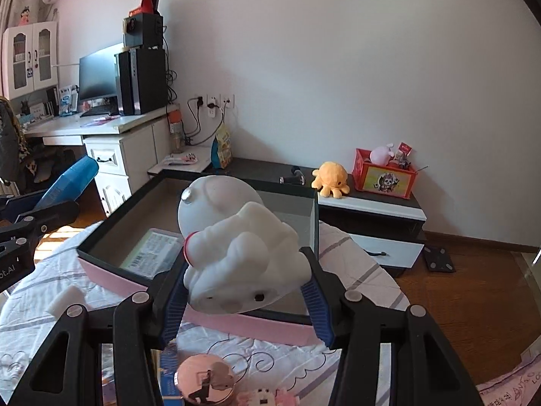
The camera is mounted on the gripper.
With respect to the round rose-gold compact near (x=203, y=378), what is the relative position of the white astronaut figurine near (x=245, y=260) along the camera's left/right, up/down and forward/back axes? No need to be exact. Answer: Right: 30 millimetres, then up: 113 millimetres, then back: 55 millimetres
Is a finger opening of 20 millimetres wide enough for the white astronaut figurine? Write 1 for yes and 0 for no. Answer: 0
